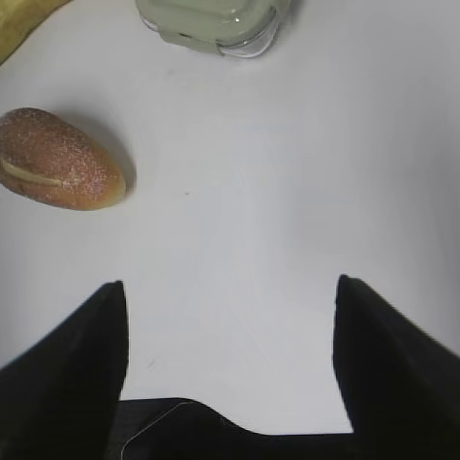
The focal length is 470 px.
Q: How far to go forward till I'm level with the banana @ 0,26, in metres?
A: 0.330 m
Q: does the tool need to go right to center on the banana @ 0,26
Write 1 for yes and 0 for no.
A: 0
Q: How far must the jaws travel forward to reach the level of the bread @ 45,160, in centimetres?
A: 21.1 cm
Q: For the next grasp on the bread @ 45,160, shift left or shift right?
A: Left
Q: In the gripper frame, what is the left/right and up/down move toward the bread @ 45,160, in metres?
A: Left 0.120 m, then down 0.026 m
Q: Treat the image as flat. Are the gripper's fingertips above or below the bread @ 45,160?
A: Below
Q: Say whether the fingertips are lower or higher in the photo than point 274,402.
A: Higher
